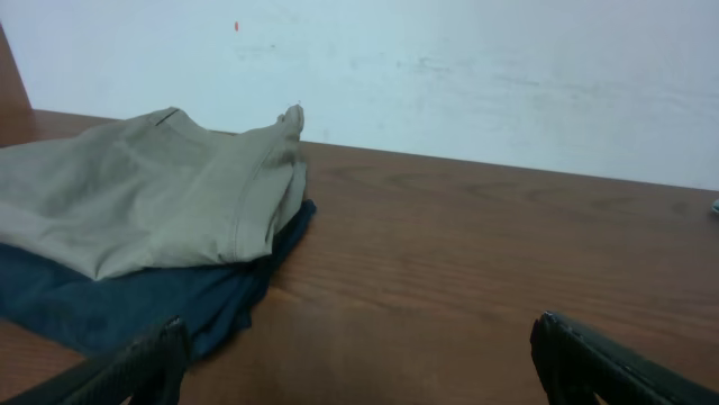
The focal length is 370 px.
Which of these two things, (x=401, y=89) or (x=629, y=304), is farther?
(x=401, y=89)

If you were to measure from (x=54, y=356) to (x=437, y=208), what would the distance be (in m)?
0.40

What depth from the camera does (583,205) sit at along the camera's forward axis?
1.754ft

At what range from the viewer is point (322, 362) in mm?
270

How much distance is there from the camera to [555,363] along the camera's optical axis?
0.280ft

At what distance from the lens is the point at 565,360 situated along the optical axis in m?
0.08

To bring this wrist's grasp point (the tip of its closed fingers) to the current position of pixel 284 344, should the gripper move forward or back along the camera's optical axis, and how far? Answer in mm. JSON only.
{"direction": "forward", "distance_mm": 184}

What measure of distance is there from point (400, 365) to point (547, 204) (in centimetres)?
36.6

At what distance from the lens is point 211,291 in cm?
27.3

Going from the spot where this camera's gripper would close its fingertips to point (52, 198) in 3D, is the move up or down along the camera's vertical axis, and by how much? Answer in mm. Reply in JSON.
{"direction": "up", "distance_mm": 38}

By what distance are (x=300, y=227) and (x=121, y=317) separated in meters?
0.19

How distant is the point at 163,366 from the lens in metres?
0.08

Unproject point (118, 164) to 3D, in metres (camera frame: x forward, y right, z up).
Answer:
(0.327, -0.221, 0.035)

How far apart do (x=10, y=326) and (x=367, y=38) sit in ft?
1.65

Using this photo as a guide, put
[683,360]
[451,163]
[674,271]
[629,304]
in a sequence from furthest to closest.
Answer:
[451,163], [674,271], [629,304], [683,360]

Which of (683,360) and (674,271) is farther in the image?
(674,271)

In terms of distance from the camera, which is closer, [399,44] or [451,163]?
[399,44]

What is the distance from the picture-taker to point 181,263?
27.5 centimetres

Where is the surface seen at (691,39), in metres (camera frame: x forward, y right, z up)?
(0.521, 0.473, 0.235)

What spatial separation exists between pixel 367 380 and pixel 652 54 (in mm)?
609

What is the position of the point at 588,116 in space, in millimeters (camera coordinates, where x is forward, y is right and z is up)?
(580, 361, 140)

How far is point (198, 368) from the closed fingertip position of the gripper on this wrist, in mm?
212

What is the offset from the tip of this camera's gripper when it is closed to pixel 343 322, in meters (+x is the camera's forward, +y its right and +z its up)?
(0.208, -0.015, -0.065)

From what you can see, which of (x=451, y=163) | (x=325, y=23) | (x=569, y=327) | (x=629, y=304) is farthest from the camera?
(x=451, y=163)

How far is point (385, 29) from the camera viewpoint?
52.6 cm

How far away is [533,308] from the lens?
0.34 m

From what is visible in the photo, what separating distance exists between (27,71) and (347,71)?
0.51 meters
